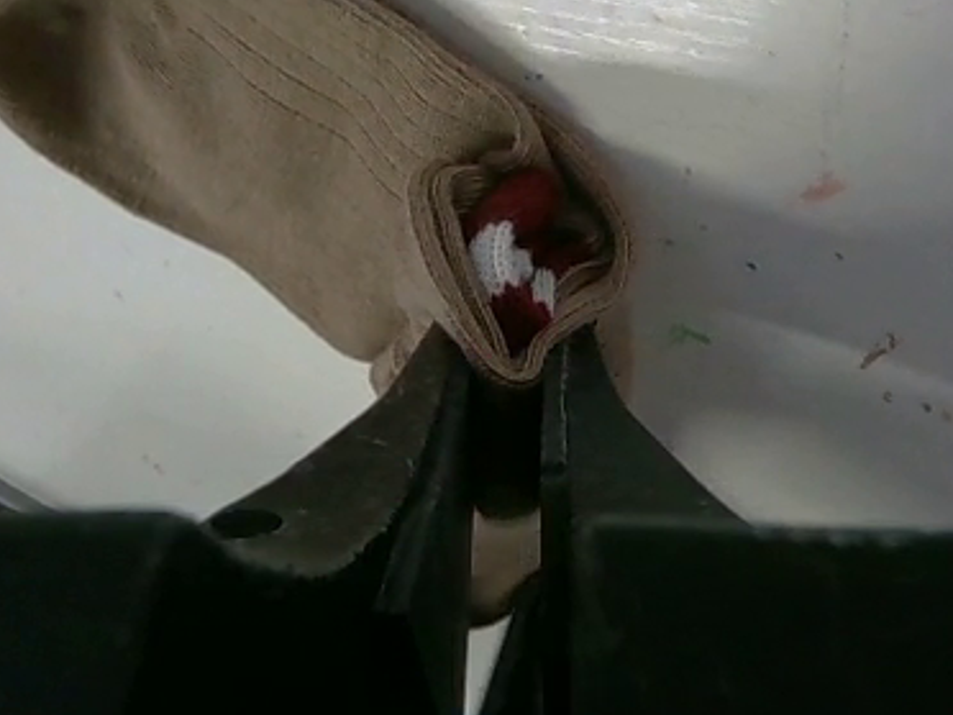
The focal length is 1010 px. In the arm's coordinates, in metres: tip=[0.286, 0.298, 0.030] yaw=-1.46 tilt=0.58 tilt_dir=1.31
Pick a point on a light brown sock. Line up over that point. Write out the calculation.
Light brown sock: at (262, 111)
Where the gripper would land: (585, 259)
Gap right in the picture ≈ -0.060 m
Gap up in the picture ≈ 0.013 m
Picture right, in the arm's axes = (cos(yaw), sin(yaw)) = (cos(-1.46), sin(-1.46)) = (0.111, -0.994)
Picture up, in the arm's axes = (-sin(yaw), cos(yaw)) = (0.994, 0.111)
Move = gap right * picture right + gap up * picture up = -0.060 * (0.111, -0.994) + 0.013 * (0.994, 0.111) = (0.006, 0.061) m
New position = tip + move = (0.286, 0.298) + (0.006, 0.061) = (0.292, 0.359) m
Length of the move = sqrt(0.006^2 + 0.061^2) = 0.061 m
Lined up before moving (within 0.02 m)? 0.061 >= 0.02, so no
